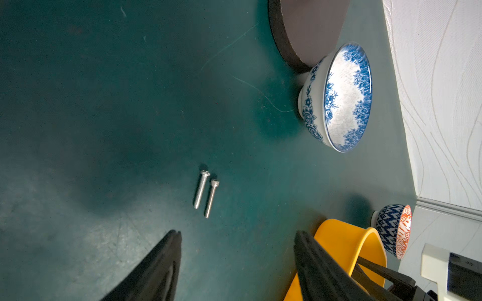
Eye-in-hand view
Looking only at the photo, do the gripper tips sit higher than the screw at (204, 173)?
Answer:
nope
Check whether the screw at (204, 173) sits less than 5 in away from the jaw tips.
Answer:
yep
